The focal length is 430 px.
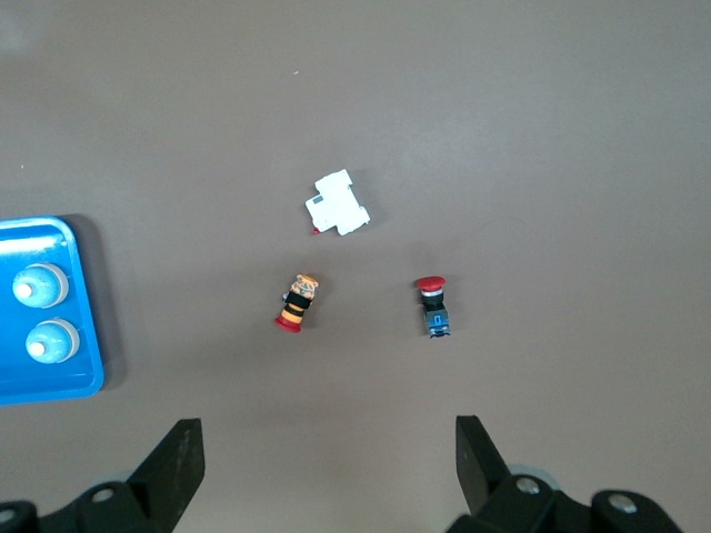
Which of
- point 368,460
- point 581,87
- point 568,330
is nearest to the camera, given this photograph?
point 581,87

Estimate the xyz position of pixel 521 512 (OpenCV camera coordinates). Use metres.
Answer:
(0.036, 0.054, 0.094)

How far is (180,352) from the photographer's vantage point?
634mm

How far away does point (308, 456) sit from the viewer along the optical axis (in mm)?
653

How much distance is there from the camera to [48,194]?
603 mm

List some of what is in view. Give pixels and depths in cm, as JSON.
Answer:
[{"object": "bells", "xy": [39, 287], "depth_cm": 58.1}]

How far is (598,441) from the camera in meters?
0.629

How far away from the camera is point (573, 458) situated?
63.5 centimetres

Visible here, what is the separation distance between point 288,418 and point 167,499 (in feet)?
1.802

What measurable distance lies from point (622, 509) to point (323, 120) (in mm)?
550

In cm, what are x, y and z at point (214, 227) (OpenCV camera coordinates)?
(-20.0, -5.8, 60.0)

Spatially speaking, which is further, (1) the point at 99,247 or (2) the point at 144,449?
(2) the point at 144,449

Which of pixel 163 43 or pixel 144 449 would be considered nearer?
pixel 163 43

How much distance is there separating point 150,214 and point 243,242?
138 millimetres

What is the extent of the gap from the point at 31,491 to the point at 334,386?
0.524m

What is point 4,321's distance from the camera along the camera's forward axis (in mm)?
632

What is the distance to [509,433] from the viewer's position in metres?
0.633

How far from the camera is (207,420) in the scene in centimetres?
65.0
